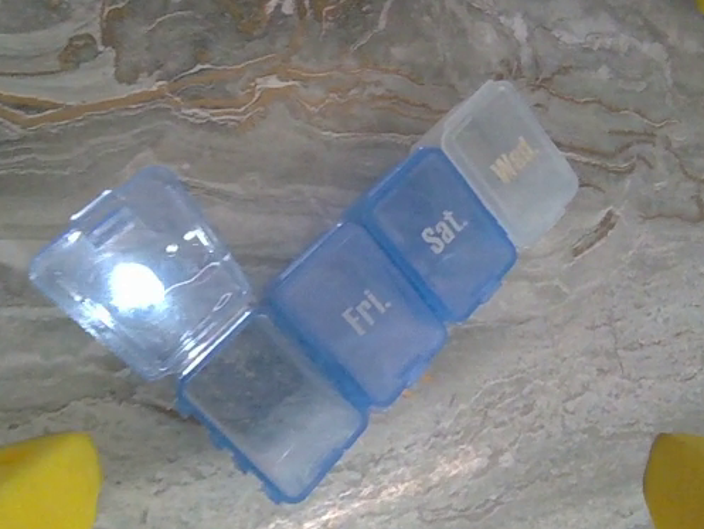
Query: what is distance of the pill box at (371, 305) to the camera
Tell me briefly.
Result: 0.130 meters from the camera.
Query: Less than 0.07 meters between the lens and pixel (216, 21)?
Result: no
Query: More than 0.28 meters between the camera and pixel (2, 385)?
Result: no
